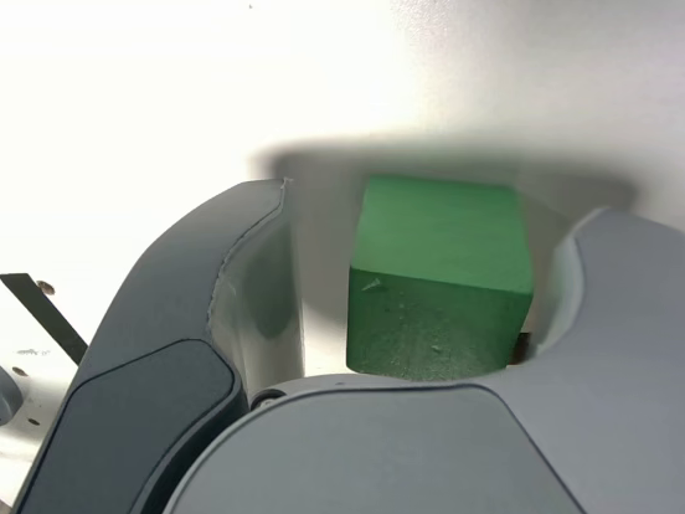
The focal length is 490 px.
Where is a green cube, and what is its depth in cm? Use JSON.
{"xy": [441, 281], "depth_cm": 10.0}
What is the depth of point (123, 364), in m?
0.07
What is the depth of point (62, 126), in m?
0.16
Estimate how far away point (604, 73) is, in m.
0.11
